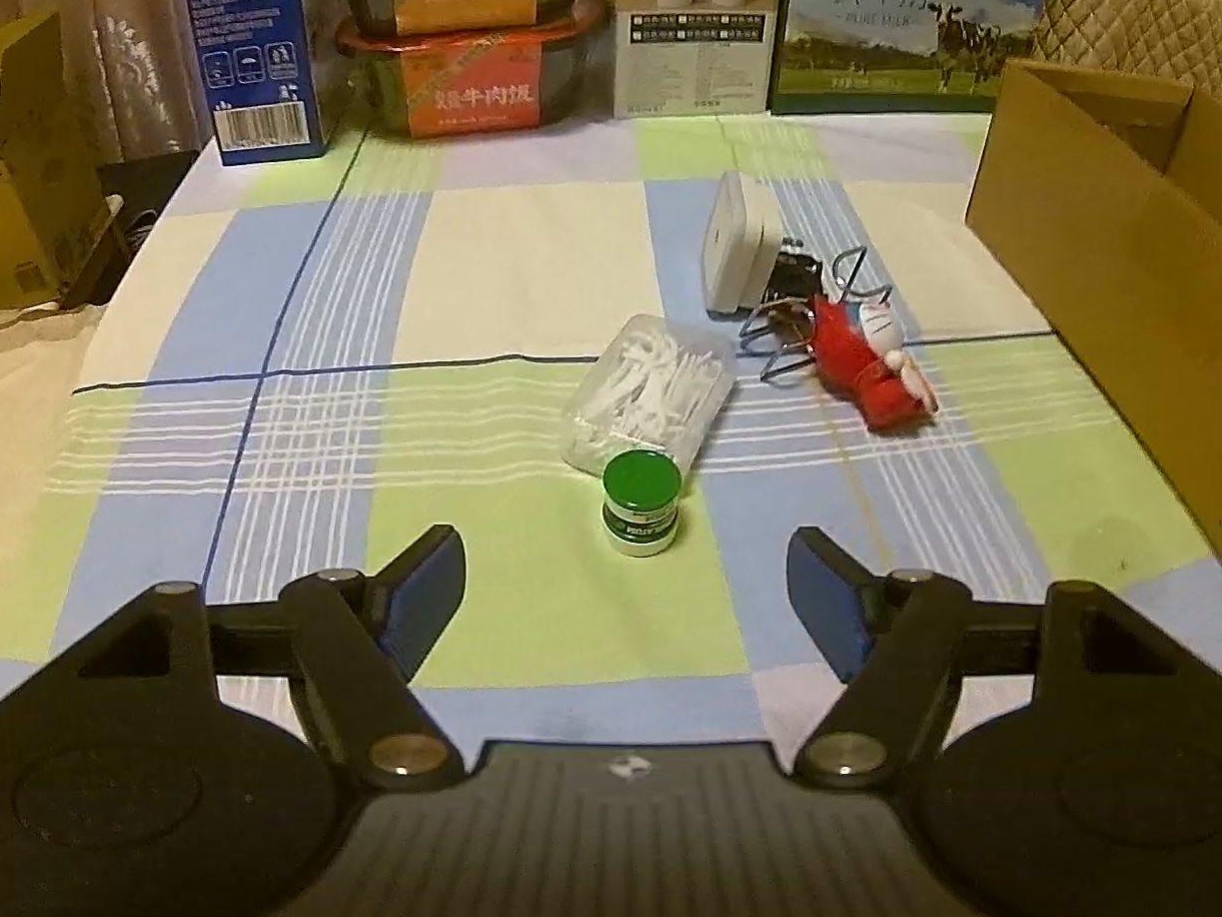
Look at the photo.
For the small green-lidded jar, is its width over 0.53 inches? True or false?

True

Measure the small green-lidded jar for me, longest side. In inches, please. Digits only.

1.7

Please tell me whether the small green-lidded jar or the white charger is farther from the camera.

white charger

